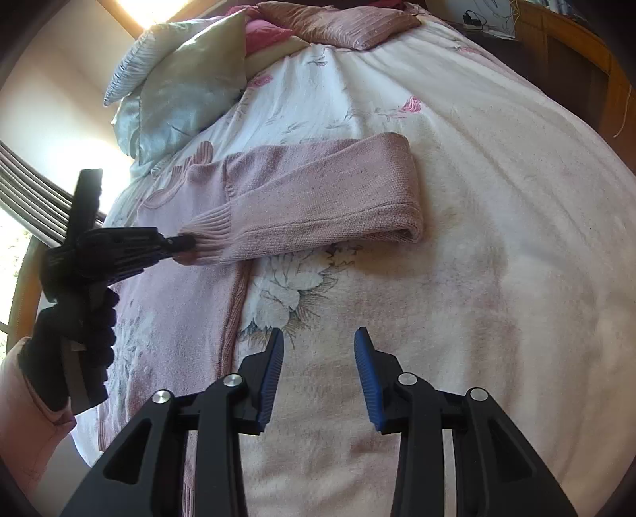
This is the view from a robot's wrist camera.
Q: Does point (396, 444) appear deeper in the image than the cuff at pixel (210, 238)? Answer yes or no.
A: no
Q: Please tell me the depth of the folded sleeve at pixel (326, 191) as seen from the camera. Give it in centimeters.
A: That's 22.4 centimeters.
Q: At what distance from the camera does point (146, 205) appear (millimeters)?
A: Point (146, 205) sits about 410 millimeters away.
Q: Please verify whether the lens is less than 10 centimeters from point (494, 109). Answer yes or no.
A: no
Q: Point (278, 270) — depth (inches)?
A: The depth is 9.2 inches.
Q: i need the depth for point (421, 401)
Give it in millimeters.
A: That's 65 millimeters.
